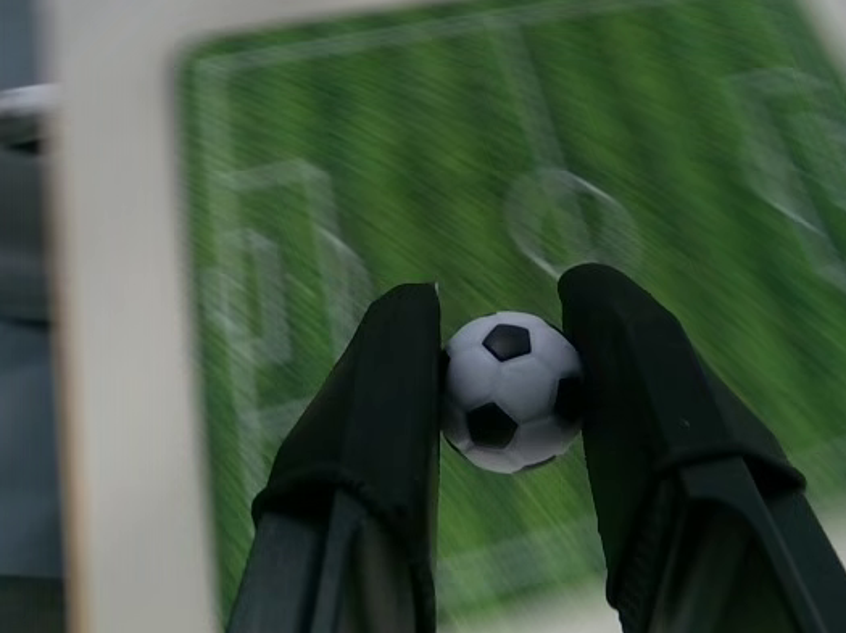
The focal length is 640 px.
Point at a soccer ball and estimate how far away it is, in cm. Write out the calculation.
Position in the image: (511, 387)
Endpoints: (510, 473), (516, 314)
Apparent size = √((516 - 510)² + (473 - 314)²) = 159 px
Real size ≈ 2.1 cm
Distance from the camera = focal length · real size / apparent size = 640 · 2.1 / 159 = 8.5 cm
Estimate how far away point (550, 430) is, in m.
0.08
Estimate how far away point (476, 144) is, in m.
0.21
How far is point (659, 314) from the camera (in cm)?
7.8
